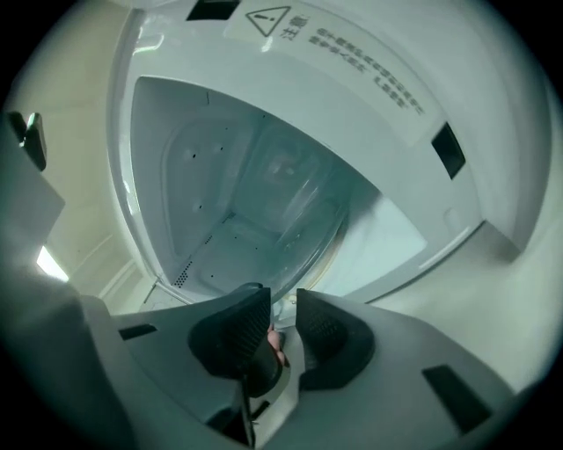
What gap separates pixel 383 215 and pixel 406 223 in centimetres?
2.8

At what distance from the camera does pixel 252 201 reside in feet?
1.149

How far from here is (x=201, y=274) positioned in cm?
22.9

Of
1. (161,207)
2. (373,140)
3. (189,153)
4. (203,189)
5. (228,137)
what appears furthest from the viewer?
(203,189)

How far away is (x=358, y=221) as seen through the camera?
12.7cm

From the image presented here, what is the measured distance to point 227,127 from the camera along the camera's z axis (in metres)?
0.157

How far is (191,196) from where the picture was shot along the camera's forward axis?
0.177 metres

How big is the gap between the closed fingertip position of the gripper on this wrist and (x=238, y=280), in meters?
0.202

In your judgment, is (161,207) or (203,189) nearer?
(161,207)

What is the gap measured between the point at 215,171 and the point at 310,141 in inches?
7.35

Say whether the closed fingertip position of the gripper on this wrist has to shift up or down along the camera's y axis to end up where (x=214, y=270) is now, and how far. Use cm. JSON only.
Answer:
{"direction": "down", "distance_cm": 4.3}

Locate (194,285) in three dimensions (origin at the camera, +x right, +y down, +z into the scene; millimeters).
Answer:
(-161, 111, 204)

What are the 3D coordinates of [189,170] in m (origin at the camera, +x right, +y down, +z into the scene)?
(-0.120, -0.070, 0.142)

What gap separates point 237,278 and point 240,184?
22.6cm

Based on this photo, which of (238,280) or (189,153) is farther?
(238,280)

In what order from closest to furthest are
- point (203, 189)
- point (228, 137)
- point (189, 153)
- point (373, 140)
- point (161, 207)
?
point (373, 140)
point (161, 207)
point (189, 153)
point (228, 137)
point (203, 189)

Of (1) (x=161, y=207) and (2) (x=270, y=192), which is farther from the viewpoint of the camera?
(2) (x=270, y=192)

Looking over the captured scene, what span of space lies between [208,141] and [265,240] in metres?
0.285

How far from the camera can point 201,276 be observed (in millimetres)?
227

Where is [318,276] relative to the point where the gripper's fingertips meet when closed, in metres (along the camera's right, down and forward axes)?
(0.047, 0.007, 0.039)

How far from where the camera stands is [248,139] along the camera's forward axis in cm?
22.0

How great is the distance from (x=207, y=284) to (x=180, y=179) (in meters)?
0.195

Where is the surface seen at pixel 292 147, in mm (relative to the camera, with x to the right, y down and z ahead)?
(19, -159, 249)

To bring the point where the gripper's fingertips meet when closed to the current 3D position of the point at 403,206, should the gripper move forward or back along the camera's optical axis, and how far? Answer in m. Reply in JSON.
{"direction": "back", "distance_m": 0.063}

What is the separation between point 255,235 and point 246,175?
166 millimetres

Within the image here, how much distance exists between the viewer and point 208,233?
0.908 feet

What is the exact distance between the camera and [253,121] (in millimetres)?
191
